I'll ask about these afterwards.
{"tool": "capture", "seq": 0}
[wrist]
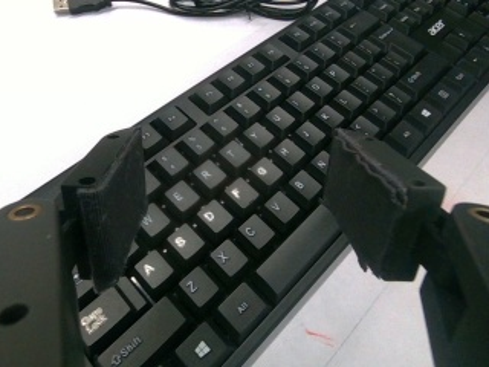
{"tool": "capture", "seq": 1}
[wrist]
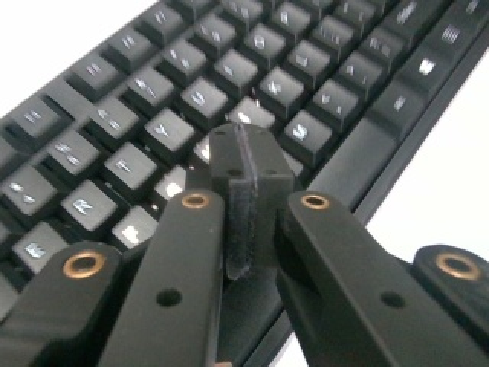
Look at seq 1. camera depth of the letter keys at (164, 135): 4.5 in.
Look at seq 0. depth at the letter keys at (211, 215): 6.3 in.
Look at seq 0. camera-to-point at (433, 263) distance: 3.1 in.
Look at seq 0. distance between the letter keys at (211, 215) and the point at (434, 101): 6.4 in.
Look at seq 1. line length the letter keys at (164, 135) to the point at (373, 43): 3.8 in.
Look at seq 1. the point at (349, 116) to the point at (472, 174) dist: 2.4 in.
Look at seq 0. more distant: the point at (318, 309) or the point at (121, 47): The point at (121, 47).
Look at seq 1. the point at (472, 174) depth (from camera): 5.8 in.
